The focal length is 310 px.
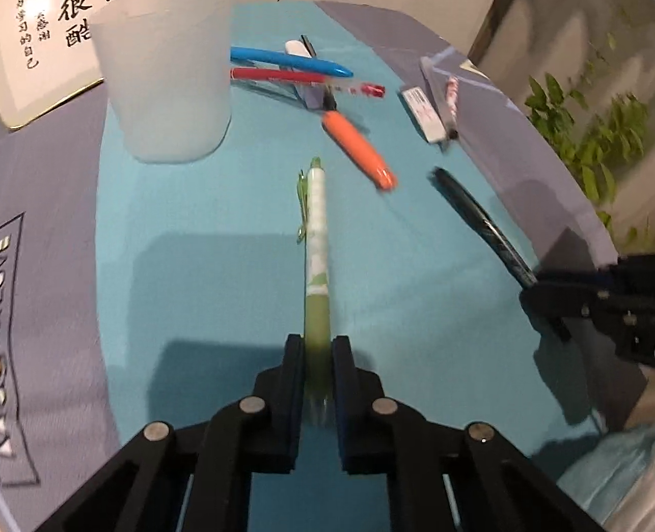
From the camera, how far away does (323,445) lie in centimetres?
11.0

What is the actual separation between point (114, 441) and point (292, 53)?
268mm

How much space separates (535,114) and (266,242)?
550 millimetres

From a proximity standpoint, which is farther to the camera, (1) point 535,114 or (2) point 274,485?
(1) point 535,114

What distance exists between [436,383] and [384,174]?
114 mm

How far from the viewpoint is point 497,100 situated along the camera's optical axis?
0.273m

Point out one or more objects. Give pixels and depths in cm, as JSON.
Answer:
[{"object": "frosted plastic cup", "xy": [167, 73], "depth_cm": 10.9}, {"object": "marker", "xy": [476, 218], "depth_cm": 17.3}]

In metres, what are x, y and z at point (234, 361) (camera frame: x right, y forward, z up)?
(-0.038, 0.120, -0.039)

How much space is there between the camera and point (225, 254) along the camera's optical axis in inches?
5.58

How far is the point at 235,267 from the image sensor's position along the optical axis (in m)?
0.140

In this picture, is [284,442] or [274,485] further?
[274,485]

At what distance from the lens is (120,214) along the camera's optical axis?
0.141 m

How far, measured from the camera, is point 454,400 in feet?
0.415

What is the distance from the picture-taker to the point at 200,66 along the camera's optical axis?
4.66 inches

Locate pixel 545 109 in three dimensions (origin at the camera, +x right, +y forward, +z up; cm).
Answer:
(40.8, 42.3, 29.2)

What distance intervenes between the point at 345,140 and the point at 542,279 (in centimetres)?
14.8

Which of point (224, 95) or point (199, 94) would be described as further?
point (224, 95)

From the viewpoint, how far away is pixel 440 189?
0.186m
